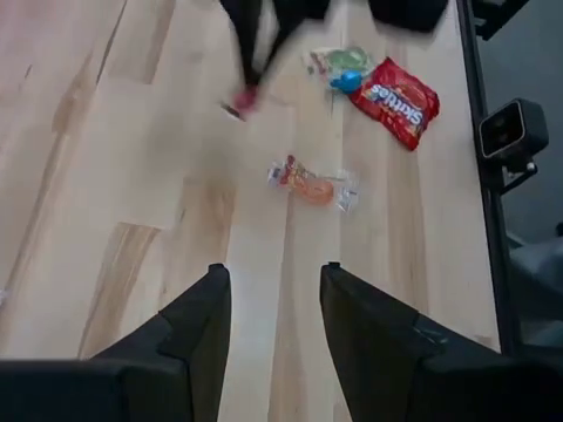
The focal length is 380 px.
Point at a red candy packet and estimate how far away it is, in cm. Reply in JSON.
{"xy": [394, 99], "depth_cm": 36.1}
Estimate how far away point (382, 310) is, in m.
0.075
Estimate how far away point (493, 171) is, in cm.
35.5
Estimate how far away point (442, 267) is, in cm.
31.9
